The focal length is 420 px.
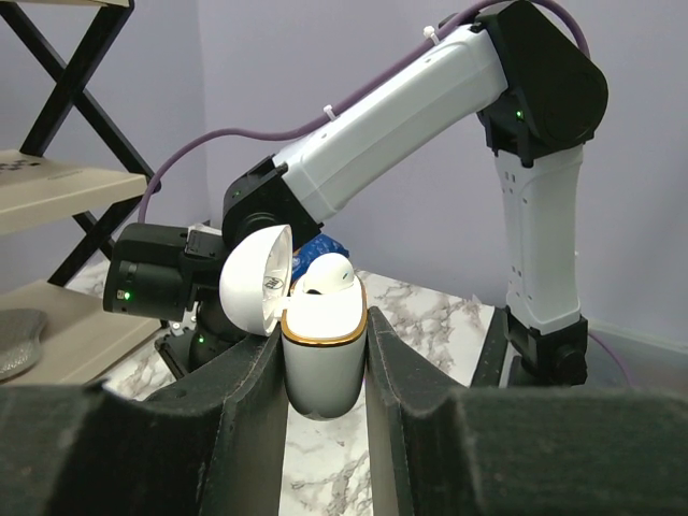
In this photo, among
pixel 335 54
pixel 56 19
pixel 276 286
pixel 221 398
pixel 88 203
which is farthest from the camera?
pixel 335 54

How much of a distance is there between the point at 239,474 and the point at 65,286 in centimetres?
73.0

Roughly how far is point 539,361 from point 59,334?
1.940ft

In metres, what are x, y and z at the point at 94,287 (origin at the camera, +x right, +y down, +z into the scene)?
(-0.431, 0.042, 0.712)

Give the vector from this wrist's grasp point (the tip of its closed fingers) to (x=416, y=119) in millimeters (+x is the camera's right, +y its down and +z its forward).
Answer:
(57, -123, 155)

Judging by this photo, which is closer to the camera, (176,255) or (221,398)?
(221,398)

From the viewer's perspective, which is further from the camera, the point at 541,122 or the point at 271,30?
the point at 271,30

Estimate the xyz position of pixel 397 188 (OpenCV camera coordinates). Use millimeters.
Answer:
(97, -144, 818)

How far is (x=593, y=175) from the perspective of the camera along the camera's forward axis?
0.668 m

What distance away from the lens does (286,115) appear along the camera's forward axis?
867mm

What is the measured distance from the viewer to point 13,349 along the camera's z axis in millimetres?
488

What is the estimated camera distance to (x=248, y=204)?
30.1 centimetres

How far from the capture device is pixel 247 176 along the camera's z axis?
0.337 m

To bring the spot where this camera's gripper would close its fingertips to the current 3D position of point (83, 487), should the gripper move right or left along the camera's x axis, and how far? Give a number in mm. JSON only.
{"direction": "left", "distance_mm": 17}

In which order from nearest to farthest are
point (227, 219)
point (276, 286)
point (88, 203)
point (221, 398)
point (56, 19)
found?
point (221, 398)
point (276, 286)
point (227, 219)
point (88, 203)
point (56, 19)

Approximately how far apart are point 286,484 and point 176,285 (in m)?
0.232

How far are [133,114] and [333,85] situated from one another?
38.7cm

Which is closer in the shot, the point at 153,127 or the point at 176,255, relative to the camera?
the point at 176,255

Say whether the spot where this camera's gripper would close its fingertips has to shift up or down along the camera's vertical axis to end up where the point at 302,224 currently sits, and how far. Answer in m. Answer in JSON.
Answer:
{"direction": "up", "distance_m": 0.048}

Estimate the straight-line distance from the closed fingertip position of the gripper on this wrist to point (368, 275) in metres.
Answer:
0.691

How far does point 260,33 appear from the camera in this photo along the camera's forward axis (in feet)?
2.718

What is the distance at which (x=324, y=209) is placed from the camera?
31.6 cm

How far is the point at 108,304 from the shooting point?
311mm

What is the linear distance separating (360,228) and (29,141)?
0.568 m

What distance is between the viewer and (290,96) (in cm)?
84.9

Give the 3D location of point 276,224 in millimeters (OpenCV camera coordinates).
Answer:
(-50, -28, 300)

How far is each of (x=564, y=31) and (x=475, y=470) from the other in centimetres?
60.2
